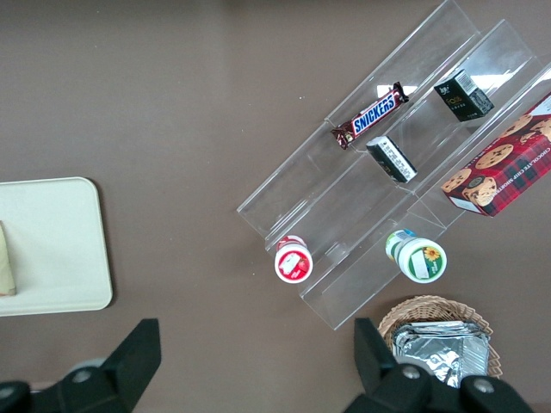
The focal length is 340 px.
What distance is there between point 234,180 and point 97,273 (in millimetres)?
316

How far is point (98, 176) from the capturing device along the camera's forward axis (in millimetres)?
628

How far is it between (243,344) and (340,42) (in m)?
0.58

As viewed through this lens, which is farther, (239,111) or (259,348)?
(259,348)

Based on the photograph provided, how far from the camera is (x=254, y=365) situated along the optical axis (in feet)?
2.20

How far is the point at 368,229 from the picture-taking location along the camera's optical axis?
0.62 meters

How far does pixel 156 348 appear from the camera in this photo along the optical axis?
13.7 centimetres

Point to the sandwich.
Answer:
(6, 258)

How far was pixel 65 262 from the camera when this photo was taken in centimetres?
65.0

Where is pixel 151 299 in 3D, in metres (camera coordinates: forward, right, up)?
(0.658, -0.249, -0.184)

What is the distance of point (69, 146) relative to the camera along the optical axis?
62.1 cm

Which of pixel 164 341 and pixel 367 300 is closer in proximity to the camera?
pixel 367 300

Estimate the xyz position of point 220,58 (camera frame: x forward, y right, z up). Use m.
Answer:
(0.598, -0.105, 0.255)

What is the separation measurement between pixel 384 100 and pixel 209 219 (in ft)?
1.20

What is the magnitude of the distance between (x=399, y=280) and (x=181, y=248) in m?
0.42

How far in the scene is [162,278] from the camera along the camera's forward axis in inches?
25.68

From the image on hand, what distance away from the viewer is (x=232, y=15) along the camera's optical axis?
588mm

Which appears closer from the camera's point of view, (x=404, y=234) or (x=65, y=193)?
(x=404, y=234)
